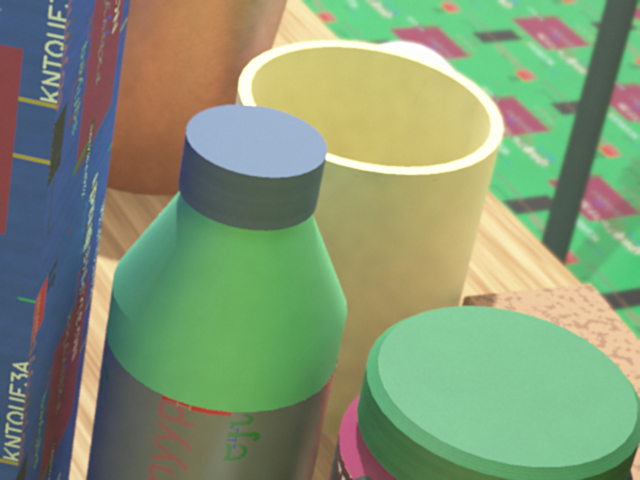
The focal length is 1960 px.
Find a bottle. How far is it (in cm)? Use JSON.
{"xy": [224, 314], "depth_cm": 40.9}
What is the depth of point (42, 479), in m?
0.450
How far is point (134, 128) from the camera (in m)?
0.615
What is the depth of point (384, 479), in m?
0.392
